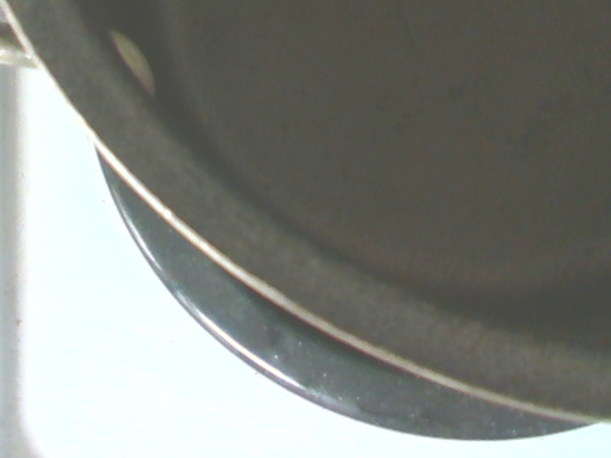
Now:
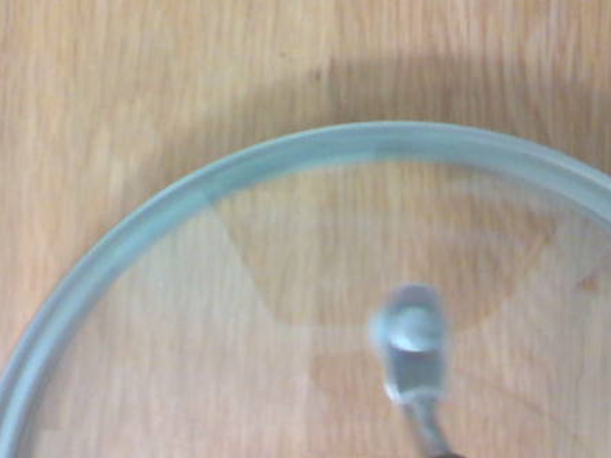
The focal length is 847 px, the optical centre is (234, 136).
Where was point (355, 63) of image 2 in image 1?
out of view
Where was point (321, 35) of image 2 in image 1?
out of view
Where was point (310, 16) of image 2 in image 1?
out of view
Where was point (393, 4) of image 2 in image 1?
out of view
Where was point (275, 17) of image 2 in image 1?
out of view
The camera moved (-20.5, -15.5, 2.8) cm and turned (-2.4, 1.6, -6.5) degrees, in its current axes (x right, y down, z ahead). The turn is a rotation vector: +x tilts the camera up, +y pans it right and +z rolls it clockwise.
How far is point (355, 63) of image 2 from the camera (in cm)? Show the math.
Same point in image 1: out of view, so can't triangulate
Estimated depth ≈ 18.0 cm
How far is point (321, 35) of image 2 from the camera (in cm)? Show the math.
Same point in image 1: out of view, so can't triangulate
Estimated depth ≈ 18.0 cm
